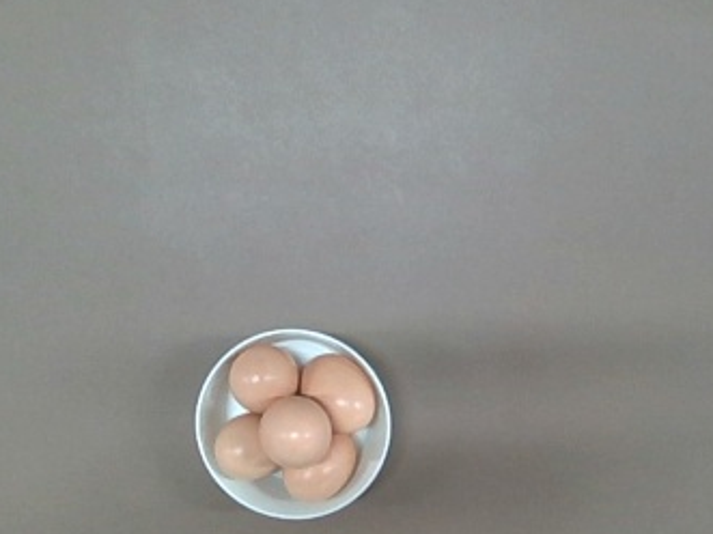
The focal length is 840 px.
(1) Between the bowl at (216, 408) and the egg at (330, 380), which one is actually smaller?
Solution: egg
(2) The bowl at (216, 408) is the destination. Which way should the egg be pushed: left or right?
Solution: left
